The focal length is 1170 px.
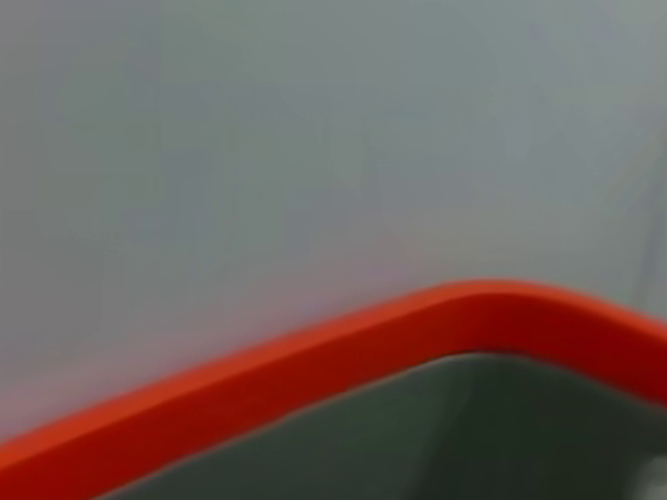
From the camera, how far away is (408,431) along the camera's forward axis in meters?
0.396

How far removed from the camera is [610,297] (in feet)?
1.746

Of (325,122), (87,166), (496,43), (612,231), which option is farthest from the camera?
(612,231)

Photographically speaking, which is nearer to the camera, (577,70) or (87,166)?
(87,166)

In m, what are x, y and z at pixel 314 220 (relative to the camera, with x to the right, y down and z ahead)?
(-0.006, -0.009, 0.367)

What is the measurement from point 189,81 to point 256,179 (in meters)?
0.043

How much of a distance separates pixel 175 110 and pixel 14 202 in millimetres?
51

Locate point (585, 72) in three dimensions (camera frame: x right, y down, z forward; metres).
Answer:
(0.095, -0.067, 0.446)

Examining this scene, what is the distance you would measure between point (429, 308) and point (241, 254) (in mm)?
69

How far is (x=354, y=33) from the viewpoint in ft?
1.137

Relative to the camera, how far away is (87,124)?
0.951ft

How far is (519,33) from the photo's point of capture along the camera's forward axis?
1.331 ft

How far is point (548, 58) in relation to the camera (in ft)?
1.394

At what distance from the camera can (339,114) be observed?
1.168 ft

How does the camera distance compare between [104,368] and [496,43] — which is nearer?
[104,368]

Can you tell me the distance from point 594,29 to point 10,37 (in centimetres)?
24.7

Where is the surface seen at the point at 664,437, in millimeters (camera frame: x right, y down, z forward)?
(104, 59, 383)

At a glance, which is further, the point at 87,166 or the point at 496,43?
the point at 496,43

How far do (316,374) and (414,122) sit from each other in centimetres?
9.0

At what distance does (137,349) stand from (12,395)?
0.131 feet

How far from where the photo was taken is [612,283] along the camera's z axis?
0.529 m

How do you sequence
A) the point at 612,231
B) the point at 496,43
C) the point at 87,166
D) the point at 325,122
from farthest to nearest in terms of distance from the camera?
1. the point at 612,231
2. the point at 496,43
3. the point at 325,122
4. the point at 87,166

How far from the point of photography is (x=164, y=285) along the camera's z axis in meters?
0.331
